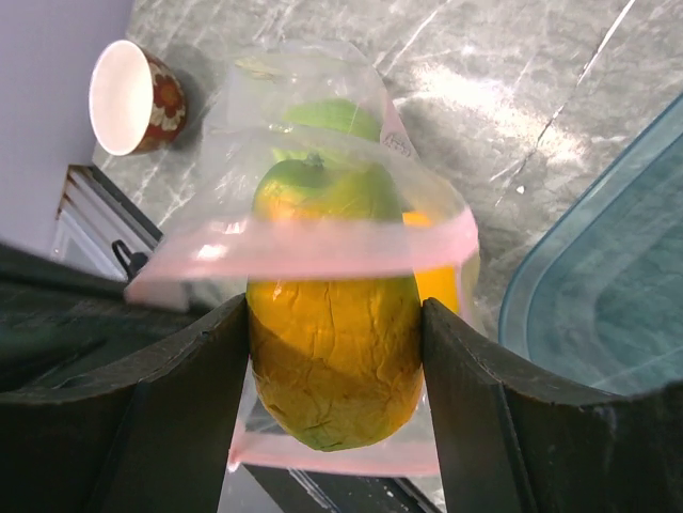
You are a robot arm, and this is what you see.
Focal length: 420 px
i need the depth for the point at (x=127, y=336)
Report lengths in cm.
12.5
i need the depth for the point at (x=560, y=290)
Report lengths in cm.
29.2
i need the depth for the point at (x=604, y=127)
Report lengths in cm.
27.1
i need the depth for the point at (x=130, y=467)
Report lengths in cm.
6.9
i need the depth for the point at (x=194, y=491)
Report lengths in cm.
9.5
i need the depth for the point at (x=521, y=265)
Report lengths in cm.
30.3
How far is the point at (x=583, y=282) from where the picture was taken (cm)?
28.4
